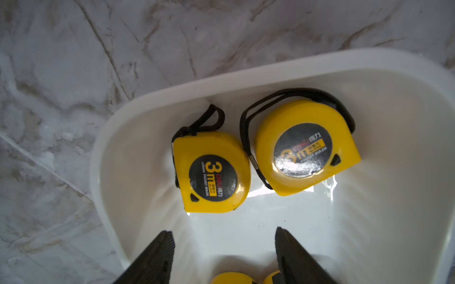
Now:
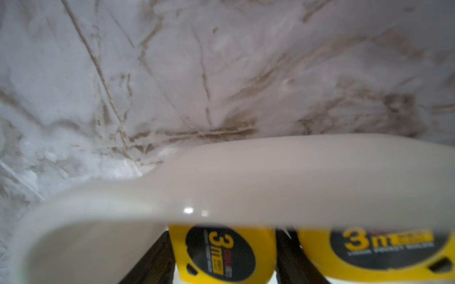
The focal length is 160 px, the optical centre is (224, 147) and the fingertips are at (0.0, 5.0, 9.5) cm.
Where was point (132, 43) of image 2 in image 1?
[137, 39]
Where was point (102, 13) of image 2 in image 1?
[114, 18]
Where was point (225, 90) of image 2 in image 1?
[206, 68]
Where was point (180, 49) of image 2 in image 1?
[173, 42]
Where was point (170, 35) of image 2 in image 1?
[165, 32]
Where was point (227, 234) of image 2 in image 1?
[217, 161]
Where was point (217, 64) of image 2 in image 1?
[199, 51]
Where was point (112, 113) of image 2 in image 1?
[123, 93]
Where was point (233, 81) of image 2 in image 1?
[211, 62]
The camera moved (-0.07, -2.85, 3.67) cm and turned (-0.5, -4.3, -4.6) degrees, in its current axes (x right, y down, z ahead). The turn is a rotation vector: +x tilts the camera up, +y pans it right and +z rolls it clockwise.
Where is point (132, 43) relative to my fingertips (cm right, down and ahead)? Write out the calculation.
In image 1: (137, 39)
Lens distortion: small
Without the rotation = (137, 39) rotated by (0.5, 4.3, 4.6) degrees = (160, 35)
Shift in x = 160 - 132 = 28 px
Pixels from centre = 160 - 224 = -64 px
Depth = (focal length × move right - pixels from centre × move ahead) / shift = (160 × (-0.07) - (-64) × 3.67) / 28 = (-11.2 - (-234.88)) / 28 = 223.68 / 28 = 8.0 cm
Right of the camera ≈ -4.6 cm
Down from the camera ≈ -4.9 cm
Offset = (right, down, depth) - fingertips = (-4.6, -4.9, 8.0) - (0.0, 5.0, 9.5) = (-4.6, -9.9, -1.5) cm
Between the fingers? no
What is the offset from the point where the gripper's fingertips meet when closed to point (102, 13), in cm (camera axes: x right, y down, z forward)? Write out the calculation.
In image 1: (114, 18)
Lens distortion: small
Without the rotation = (114, 18) rotated by (0.5, 4.3, 4.6) degrees = (140, 14)
Shift in x = 140 - 102 = 38 px
Pixels from centre = 140 - 224 = -84 px
Depth = (focal length × move right - pixels from centre × move ahead) / shift = (160 × (-0.07) - (-84) × 3.67) / 38 = (-11.2 - (-308.28)) / 38 = 297.08 / 38 = 7.8 cm
Right of the camera ≈ -6.0 cm
Down from the camera ≈ -6.2 cm
Offset = (right, down, depth) - fingertips = (-6.0, -6.2, 7.8) - (0.0, 5.0, 9.5) = (-6.0, -11.2, -1.7) cm
Between the fingers? no
